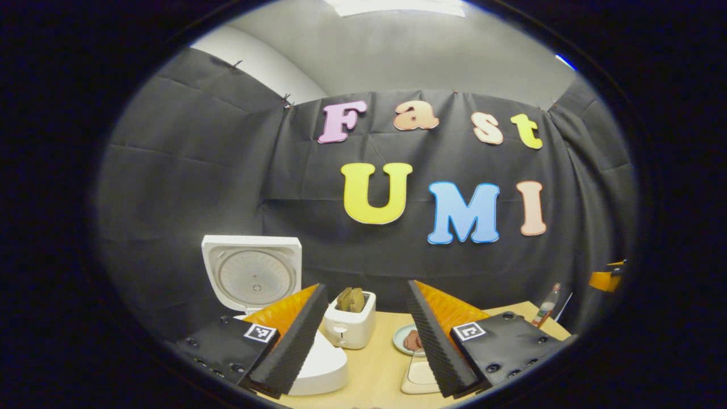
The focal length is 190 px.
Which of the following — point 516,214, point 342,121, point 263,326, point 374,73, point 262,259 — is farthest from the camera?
point 374,73

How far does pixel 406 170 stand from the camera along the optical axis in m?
0.85

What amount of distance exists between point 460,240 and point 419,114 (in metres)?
0.79

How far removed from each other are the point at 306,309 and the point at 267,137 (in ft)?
4.11

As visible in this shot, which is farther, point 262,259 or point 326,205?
point 326,205

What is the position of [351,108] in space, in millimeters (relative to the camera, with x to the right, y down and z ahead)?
(-80, -707, 987)

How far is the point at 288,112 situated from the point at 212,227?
1.05 metres

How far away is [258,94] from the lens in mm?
844

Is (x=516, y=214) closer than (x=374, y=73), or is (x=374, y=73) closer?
(x=516, y=214)

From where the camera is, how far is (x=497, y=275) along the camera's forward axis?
65.0 cm

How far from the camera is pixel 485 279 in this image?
0.67 m

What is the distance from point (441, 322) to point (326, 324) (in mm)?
523

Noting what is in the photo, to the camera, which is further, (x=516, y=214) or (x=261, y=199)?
(x=261, y=199)

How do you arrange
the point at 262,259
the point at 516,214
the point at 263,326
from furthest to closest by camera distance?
the point at 516,214 > the point at 262,259 > the point at 263,326

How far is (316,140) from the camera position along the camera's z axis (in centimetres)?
100.7

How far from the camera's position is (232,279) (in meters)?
0.34

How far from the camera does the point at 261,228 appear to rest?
100.2cm

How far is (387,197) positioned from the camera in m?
0.87

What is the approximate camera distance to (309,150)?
39.54 inches

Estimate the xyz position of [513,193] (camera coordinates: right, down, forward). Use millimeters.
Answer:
(744, -73, 669)

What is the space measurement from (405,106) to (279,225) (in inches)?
43.03

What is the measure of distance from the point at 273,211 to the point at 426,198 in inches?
34.25

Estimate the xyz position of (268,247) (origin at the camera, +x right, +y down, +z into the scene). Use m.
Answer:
(-0.234, 0.112, 0.387)
